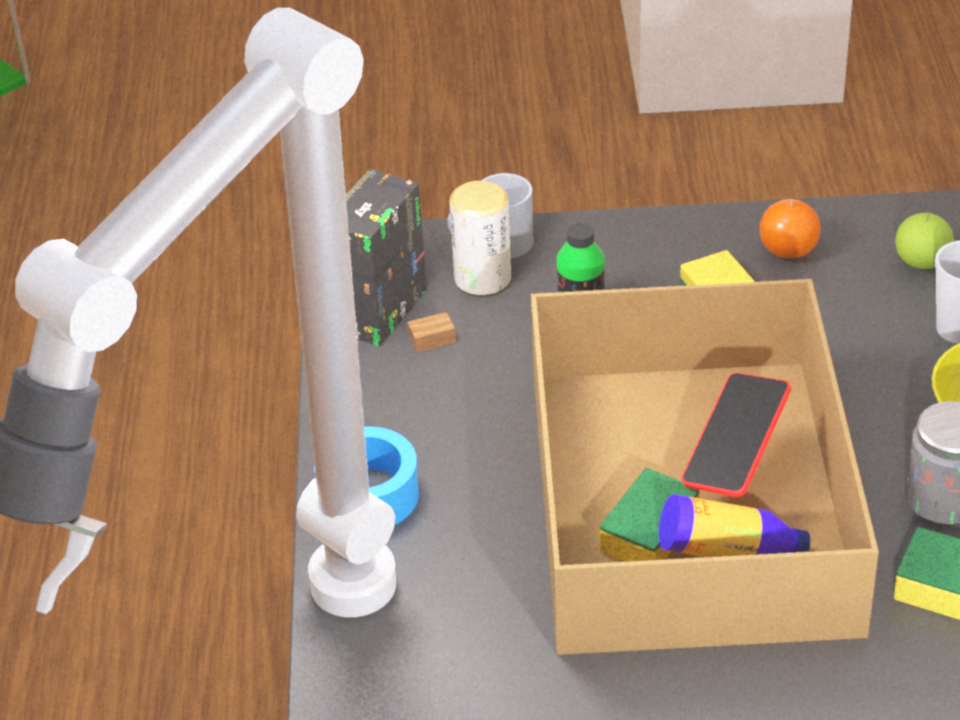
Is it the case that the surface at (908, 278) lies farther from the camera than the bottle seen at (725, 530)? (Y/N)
Y.

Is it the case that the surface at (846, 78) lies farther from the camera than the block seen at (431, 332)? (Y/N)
Y.

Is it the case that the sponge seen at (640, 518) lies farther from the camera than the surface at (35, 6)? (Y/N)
N.

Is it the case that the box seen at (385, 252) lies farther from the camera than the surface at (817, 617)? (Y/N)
Y.

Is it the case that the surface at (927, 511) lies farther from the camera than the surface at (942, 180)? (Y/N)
N.

